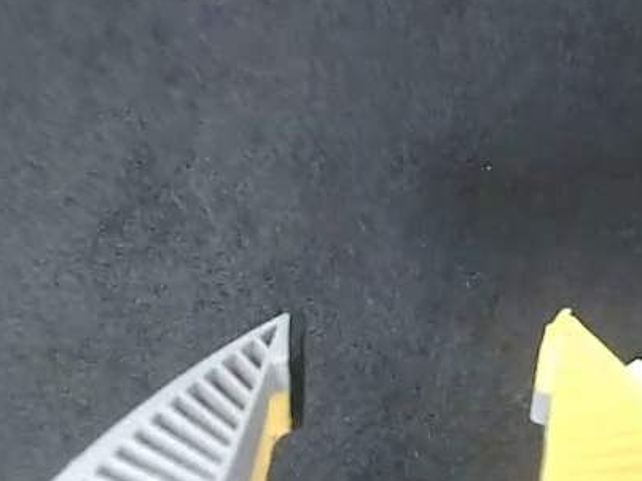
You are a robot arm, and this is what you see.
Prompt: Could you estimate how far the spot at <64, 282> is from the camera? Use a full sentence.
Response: Measured from the camera, the spot at <64, 282> is 180 mm away.

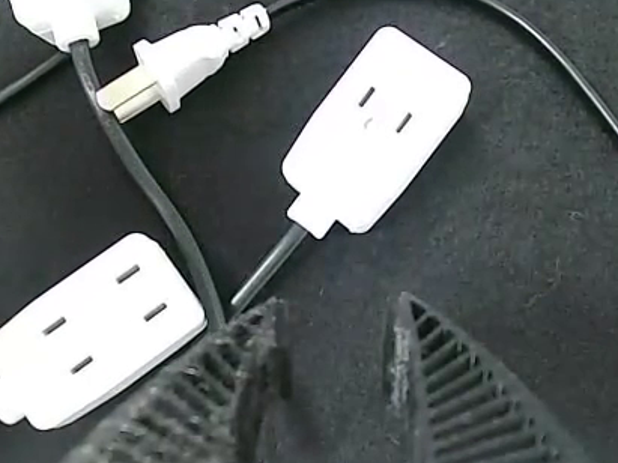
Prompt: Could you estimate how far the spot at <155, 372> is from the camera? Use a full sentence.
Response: Measured from the camera, the spot at <155, 372> is 181 mm away.

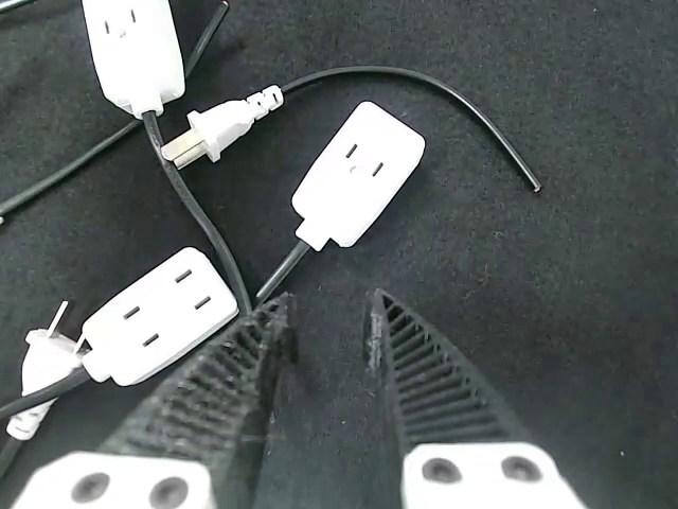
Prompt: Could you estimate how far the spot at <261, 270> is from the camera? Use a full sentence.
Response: Measured from the camera, the spot at <261, 270> is 189 mm away.

